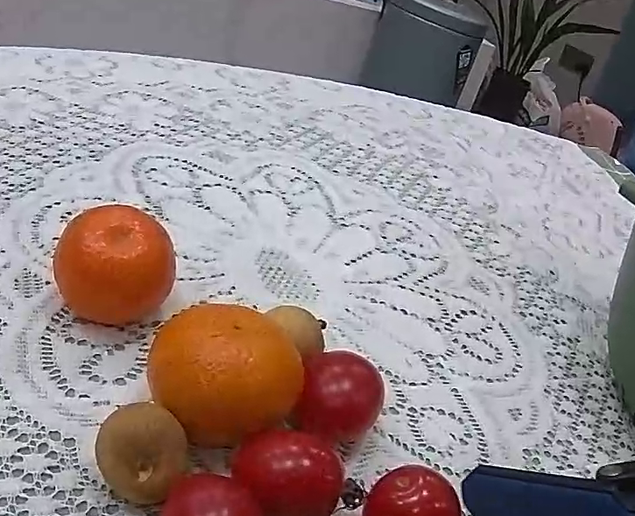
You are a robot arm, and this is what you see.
1. Which is closer: the point at <222, 59>, the point at <264, 324>?
Pretty sure it's the point at <264, 324>.
2. Say the depth of the point at <256, 87>. In inches, please.
Roughly 19.6 in.
3. which is deeper the point at <585, 154> or the point at <35, 356>
The point at <585, 154> is the more distant one.
4. So how far away from us is the point at <623, 362> in this picture in inches?
The camera is 11.3 in from the point at <623, 362>.
5. camera to the point at <171, 169> distance pls
In inches, please.
It's roughly 13.5 in from the lens.
